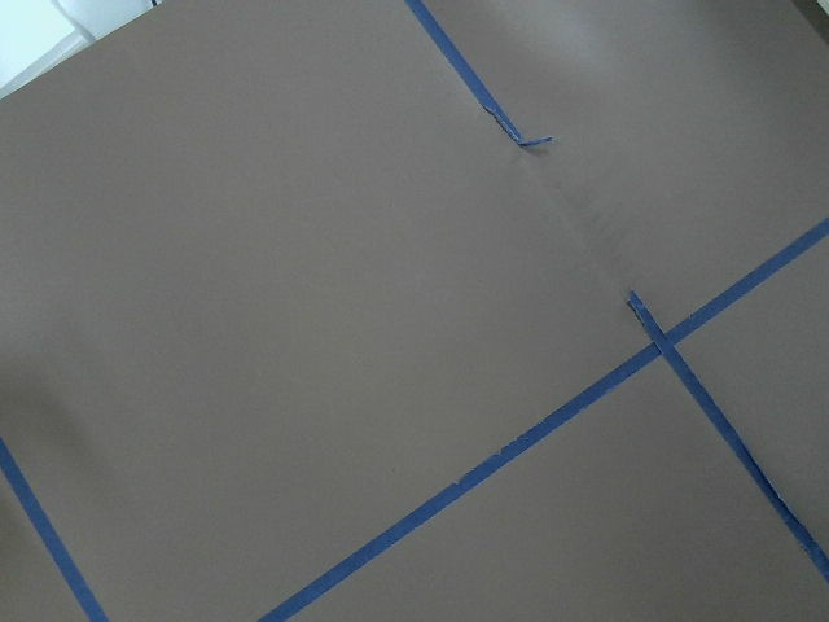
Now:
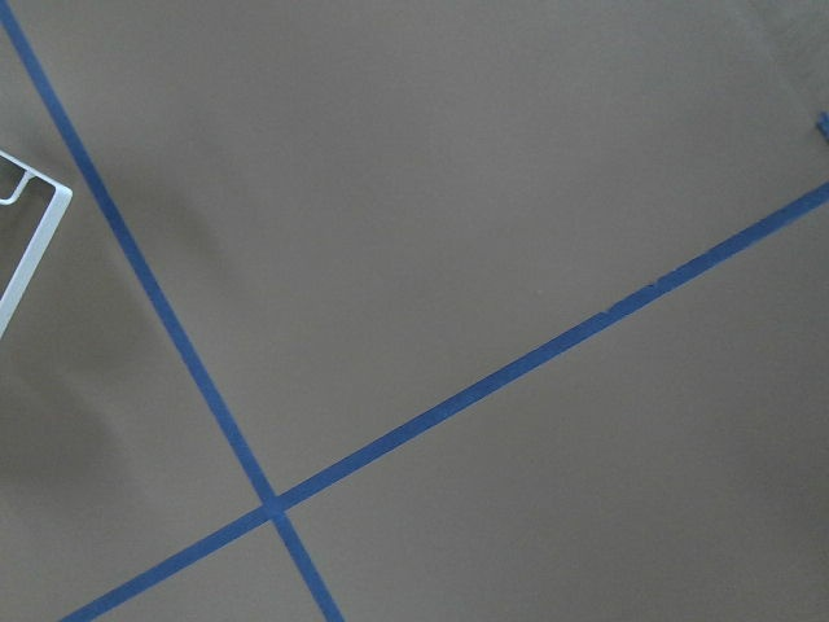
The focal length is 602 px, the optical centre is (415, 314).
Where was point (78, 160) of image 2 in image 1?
out of view
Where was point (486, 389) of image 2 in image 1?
[353, 565]
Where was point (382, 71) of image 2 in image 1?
[242, 268]
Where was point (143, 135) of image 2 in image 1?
[10, 336]
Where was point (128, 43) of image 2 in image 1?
out of view
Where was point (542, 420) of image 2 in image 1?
[406, 591]
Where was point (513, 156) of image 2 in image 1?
[366, 341]
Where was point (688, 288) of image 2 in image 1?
[529, 455]
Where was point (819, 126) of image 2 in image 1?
[629, 303]
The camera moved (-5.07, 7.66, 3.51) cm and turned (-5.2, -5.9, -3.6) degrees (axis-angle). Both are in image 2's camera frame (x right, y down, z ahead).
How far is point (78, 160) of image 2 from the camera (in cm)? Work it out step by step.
Match in image 1: out of view, so can't triangulate
Depth by eye ≈ 38.8 cm
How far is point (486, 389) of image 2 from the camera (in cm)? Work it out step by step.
Match in image 1: (353, 565)
Lens distortion: small
Corrected for the turn = (353, 565) rotated by (5.2, 5.9, 3.6) degrees = (403, 499)
Parallax in y = 499 − 389 = 110 px
Pixels from centre = 499 − 314 = 185 px
Depth = (focal length × move down − pixels from centre × move ahead) ÷ parallax = (602 × 7.66 − 185 × 3.51) ÷ 110 = (4611.32 − 649.35) ÷ 110 = 3961.97 ÷ 110 = 36.0 cm
